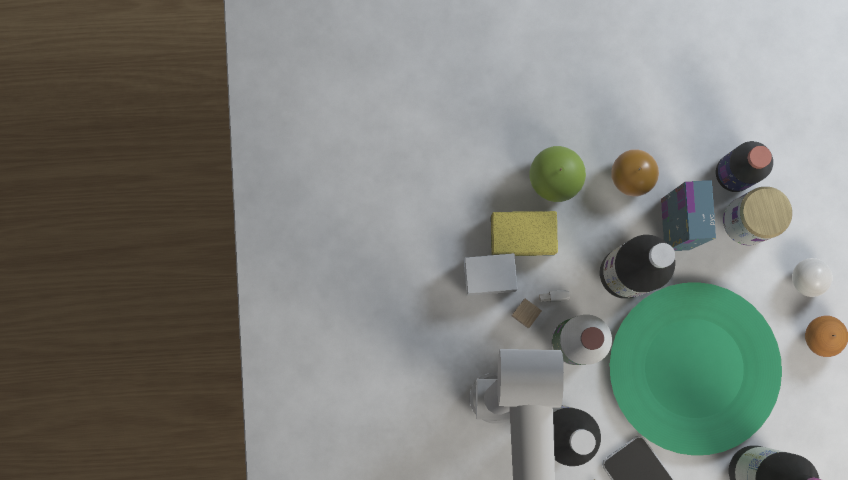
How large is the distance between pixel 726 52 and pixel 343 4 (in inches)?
23.02

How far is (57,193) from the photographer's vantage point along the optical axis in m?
2.714

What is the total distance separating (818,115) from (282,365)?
88.5cm

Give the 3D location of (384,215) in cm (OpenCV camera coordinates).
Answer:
(-5.9, -3.7, 188.9)

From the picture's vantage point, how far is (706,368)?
1.862 m

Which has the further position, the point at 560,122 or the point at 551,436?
the point at 560,122

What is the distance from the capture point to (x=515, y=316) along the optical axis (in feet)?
6.047

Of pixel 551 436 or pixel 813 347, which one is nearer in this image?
pixel 551 436

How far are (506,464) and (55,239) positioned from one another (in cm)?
128.8

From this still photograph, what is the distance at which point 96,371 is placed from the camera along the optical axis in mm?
2676

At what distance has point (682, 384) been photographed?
1.860 metres

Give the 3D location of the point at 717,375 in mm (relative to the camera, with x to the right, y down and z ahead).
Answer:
(432, 199, 1861)

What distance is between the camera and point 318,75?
6.270 feet

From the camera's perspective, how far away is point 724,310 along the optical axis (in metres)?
1.864

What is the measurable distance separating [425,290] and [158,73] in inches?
44.32

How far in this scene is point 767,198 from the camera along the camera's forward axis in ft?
5.843
